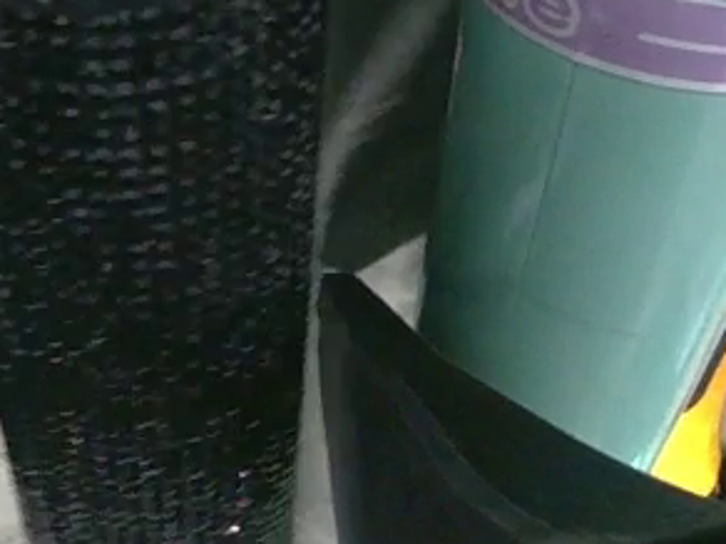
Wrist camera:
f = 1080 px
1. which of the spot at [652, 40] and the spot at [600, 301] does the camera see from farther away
the spot at [600, 301]
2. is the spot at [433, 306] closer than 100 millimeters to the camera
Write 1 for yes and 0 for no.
0
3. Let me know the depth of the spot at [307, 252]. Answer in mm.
124 millimeters
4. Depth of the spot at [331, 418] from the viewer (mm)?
143 millimeters
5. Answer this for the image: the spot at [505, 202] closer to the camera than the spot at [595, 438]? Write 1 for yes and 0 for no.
1
